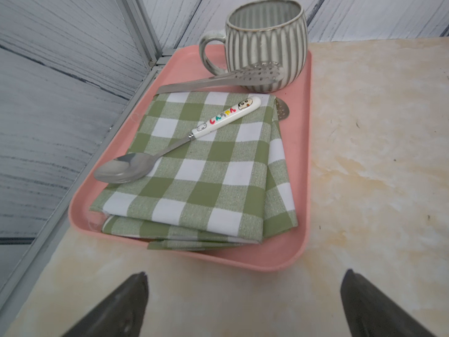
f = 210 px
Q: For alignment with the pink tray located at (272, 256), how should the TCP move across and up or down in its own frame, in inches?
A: It's 1.0 inches to the right and 1.6 inches down.
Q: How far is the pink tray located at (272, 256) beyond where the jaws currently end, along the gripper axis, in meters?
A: Estimated 0.048 meters.
